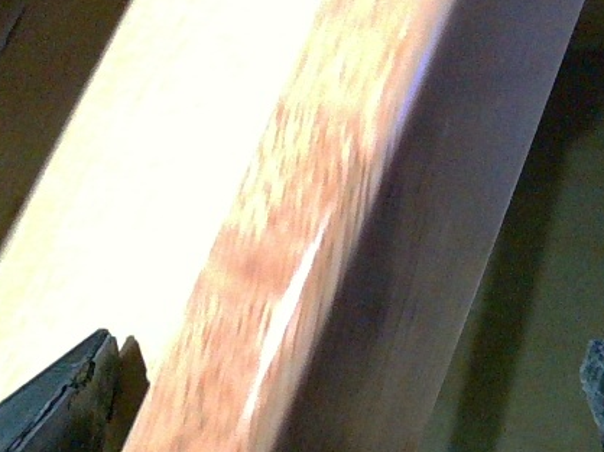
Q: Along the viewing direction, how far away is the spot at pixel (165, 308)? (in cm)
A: 10.5 cm
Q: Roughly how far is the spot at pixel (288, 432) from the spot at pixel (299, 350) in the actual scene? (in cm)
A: 1.0 cm
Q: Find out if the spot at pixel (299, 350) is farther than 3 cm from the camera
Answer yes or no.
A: yes
